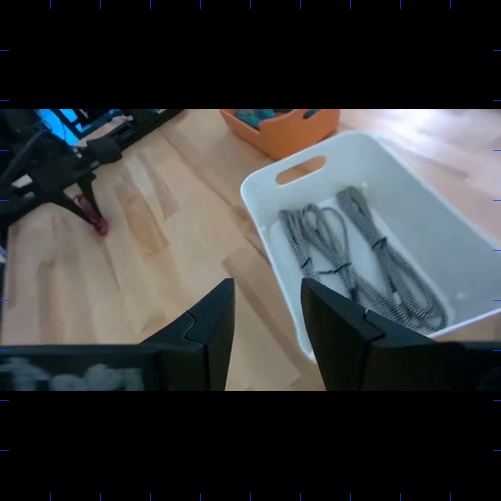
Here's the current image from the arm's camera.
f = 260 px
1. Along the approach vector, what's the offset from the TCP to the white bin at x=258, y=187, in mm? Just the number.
182
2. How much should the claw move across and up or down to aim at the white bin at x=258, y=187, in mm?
left: 2, up: 21
